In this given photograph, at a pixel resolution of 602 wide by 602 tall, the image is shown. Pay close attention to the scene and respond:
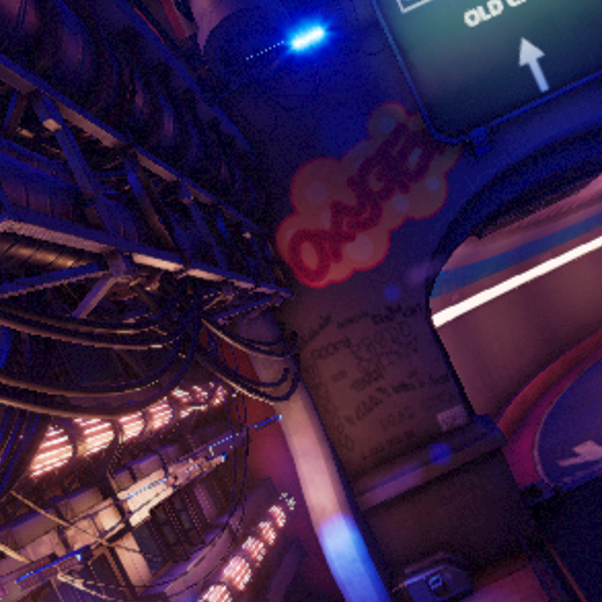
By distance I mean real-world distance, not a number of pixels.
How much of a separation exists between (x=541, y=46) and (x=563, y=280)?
3556 cm

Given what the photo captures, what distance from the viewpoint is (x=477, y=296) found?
1748 inches

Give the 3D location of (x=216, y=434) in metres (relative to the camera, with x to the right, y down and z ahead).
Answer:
(-2.68, 4.57, 22.56)

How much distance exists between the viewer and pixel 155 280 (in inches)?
455

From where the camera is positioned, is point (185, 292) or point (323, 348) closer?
point (185, 292)

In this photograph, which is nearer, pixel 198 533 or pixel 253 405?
pixel 198 533

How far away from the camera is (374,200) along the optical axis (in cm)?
2195

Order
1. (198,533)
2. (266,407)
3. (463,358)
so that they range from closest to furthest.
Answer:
(198,533)
(266,407)
(463,358)

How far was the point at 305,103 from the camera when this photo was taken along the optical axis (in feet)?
71.8

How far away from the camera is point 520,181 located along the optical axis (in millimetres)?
23646

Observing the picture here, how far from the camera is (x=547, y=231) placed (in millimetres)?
49591

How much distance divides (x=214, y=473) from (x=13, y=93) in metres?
14.2

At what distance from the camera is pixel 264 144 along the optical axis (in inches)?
891

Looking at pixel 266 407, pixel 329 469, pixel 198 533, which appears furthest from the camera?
pixel 266 407

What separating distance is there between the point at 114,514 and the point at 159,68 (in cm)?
904

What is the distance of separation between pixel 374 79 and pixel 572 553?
16402mm

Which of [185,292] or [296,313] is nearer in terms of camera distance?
[185,292]

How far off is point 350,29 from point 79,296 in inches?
561

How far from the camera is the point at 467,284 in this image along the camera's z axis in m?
41.5

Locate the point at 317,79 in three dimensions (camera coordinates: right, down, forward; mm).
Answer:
(704, -6935, 21801)

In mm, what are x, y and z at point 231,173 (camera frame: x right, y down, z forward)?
(-1613, -3146, 17608)

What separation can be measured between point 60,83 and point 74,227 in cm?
320

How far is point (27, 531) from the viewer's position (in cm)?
1188
